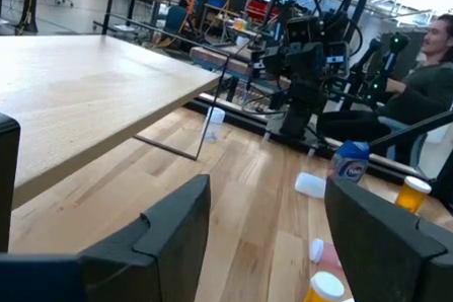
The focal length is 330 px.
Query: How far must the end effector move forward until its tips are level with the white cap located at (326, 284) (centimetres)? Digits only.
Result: 11.6
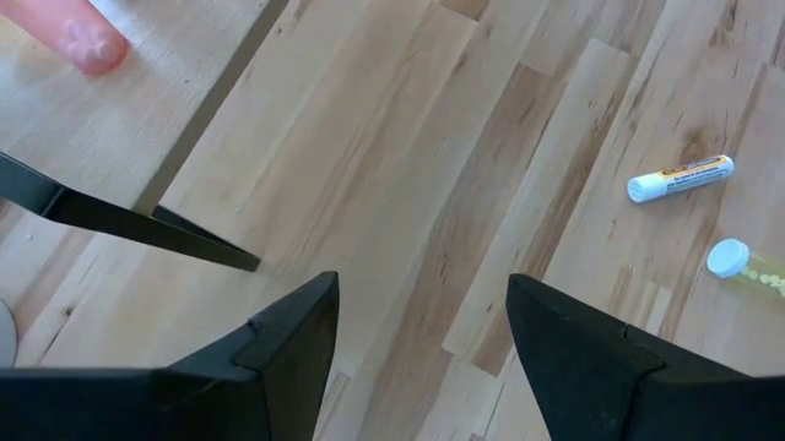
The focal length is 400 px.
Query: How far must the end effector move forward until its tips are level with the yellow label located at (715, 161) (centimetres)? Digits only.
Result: 18.7
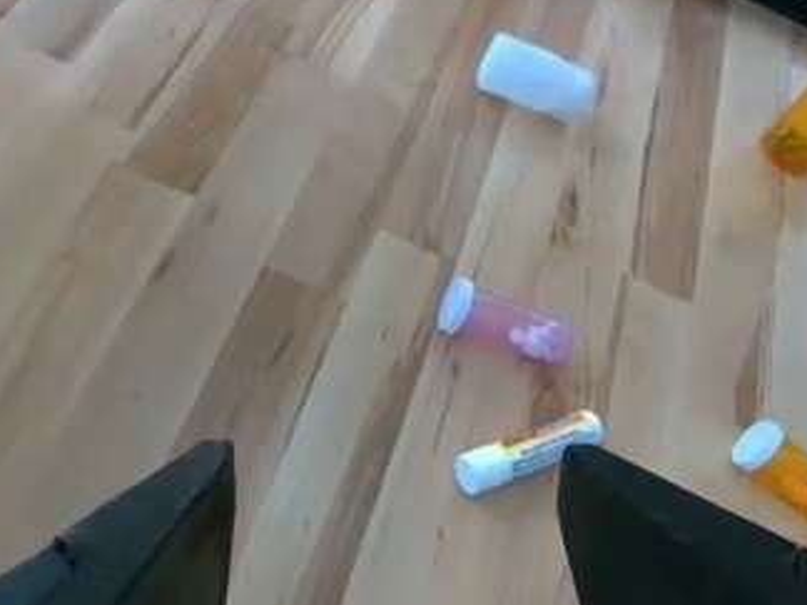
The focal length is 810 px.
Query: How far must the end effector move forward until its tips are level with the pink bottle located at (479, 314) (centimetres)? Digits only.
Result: 28.1
